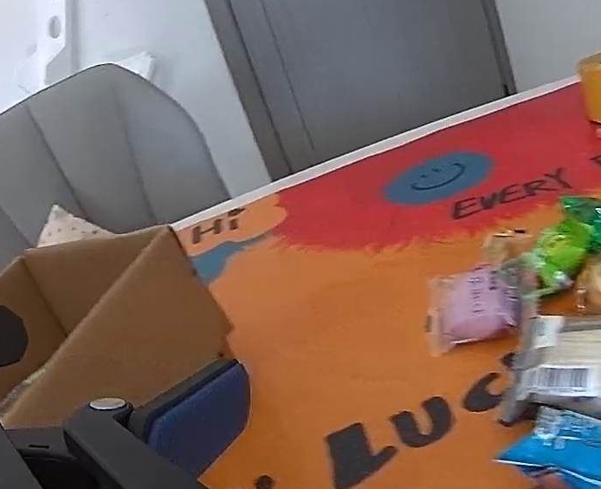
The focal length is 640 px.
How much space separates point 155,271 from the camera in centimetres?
34.7

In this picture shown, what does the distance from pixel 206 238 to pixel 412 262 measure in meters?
0.245

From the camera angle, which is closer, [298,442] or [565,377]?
[565,377]

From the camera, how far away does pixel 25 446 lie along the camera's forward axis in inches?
3.50

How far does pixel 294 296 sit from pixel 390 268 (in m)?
0.072

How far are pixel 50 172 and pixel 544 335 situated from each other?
38.53 inches

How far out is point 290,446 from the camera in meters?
0.334

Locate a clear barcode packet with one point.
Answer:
(585,367)

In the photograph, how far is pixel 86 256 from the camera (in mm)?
412

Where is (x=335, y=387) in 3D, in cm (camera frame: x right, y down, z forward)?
(1.8, 8.1, 36.2)

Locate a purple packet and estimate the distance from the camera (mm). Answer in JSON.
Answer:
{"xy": [473, 310], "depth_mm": 333}

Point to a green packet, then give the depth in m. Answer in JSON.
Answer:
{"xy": [577, 241], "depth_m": 0.331}

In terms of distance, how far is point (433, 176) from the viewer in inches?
21.71

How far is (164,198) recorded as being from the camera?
1.120 m

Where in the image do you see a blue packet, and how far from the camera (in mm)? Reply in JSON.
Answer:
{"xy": [568, 445], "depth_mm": 220}

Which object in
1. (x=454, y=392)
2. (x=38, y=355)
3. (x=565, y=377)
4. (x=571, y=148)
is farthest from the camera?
(x=571, y=148)

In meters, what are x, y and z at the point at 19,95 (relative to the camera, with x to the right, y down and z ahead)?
(-0.962, -0.468, 1.987)

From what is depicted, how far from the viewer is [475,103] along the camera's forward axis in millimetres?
2120

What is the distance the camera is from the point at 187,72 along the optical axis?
2.012 m

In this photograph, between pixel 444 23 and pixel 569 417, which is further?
pixel 444 23

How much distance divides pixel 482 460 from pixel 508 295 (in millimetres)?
95
